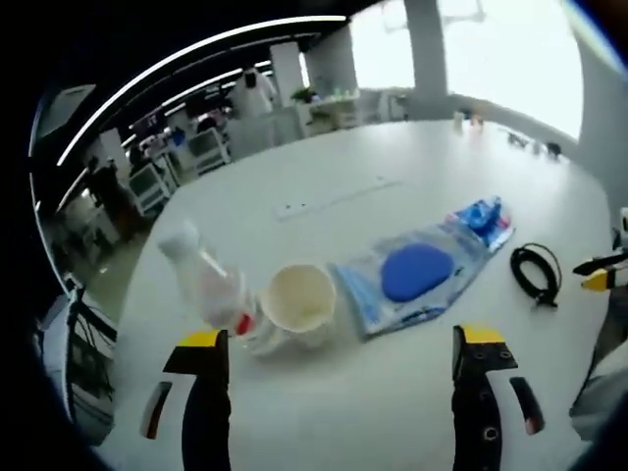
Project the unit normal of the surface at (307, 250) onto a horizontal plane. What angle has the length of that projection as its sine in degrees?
0 deg
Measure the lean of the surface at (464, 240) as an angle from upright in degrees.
68 deg
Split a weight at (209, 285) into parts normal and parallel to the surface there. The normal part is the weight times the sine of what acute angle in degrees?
22 deg
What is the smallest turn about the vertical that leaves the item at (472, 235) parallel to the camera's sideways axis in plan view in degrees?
19 deg
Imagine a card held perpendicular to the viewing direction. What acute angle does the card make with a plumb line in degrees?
40 deg
